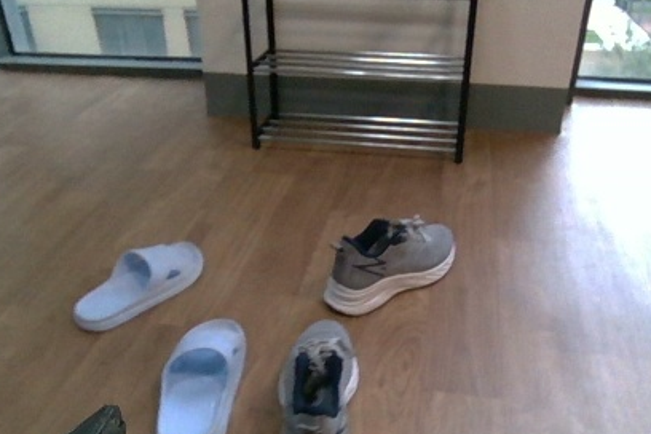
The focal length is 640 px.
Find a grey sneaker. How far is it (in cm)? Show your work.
Pixel: (394, 256)
Endpoints: (369, 225), (399, 291)
Apparent span = √((399 - 369)² + (291 - 225)²) = 72 px
Real span ≈ 11.2 cm
Distance = focal length · real span / apparent span = 640 · 11.2 / 72 = 99.6 cm
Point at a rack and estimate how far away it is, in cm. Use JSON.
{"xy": [420, 134], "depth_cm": 160.8}
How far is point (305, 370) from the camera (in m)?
0.679
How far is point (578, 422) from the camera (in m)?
0.779
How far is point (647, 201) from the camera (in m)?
1.298
